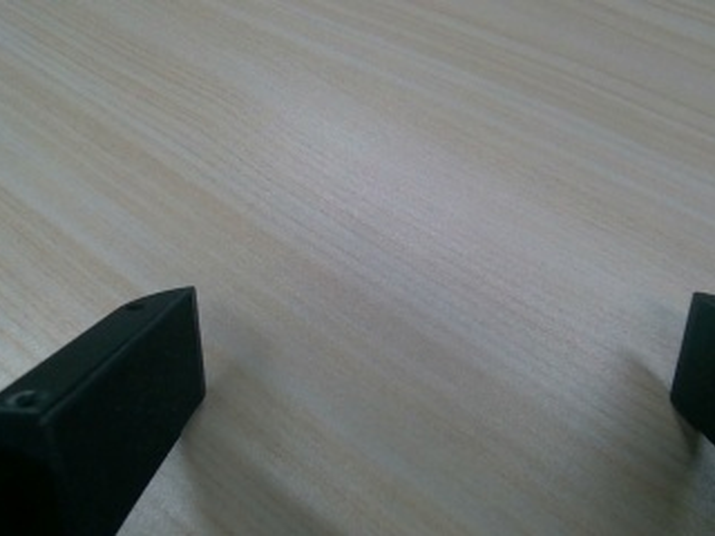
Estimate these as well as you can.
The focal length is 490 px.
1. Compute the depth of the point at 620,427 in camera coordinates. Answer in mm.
90 mm
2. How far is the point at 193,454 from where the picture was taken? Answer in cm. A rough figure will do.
9 cm
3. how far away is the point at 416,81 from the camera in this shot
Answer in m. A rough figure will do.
0.13 m
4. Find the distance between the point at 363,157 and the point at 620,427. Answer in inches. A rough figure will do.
3 in
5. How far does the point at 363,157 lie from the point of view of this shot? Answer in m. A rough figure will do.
0.12 m
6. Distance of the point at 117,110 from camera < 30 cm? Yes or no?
yes
